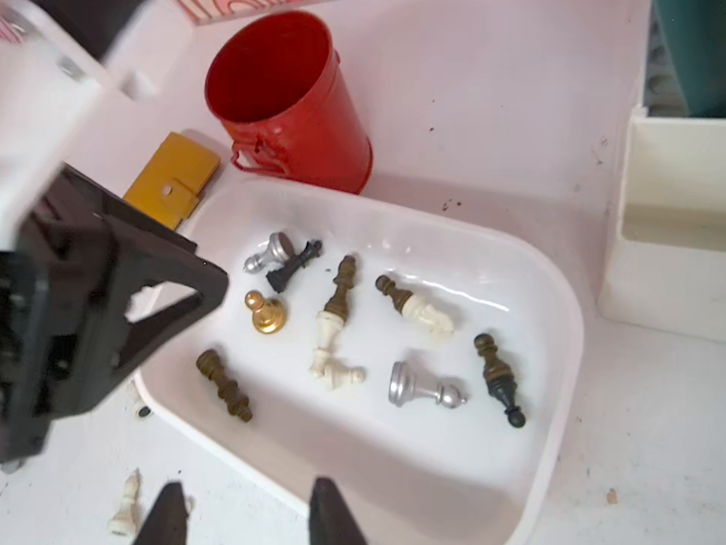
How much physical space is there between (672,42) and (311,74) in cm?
22.6

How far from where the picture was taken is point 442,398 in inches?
13.14

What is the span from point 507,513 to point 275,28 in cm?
31.7

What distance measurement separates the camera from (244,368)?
37.3cm

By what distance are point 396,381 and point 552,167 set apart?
0.575 feet

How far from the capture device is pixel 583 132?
0.39m

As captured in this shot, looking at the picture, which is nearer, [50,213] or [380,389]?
[50,213]

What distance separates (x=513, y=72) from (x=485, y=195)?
0.349ft

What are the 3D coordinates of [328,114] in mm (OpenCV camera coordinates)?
(-26, -100, 337)

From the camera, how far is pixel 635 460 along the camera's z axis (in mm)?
306

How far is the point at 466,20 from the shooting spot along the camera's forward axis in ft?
1.49

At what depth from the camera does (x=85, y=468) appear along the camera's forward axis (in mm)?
372

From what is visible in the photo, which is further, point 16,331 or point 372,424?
point 372,424

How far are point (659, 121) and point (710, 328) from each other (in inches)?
4.08

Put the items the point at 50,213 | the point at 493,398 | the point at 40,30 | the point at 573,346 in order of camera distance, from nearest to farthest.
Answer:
the point at 40,30, the point at 50,213, the point at 573,346, the point at 493,398

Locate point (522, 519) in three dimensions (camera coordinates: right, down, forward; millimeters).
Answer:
(63, 97, 250)

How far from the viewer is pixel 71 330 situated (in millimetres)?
146

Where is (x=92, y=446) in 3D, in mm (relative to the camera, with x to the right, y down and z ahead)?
(-214, 129, 377)

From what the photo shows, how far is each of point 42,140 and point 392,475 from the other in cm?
26.6

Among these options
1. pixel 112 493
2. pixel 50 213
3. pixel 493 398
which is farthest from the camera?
pixel 112 493

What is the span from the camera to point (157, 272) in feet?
0.58

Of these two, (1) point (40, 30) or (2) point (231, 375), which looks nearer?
(1) point (40, 30)

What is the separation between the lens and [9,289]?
0.14m
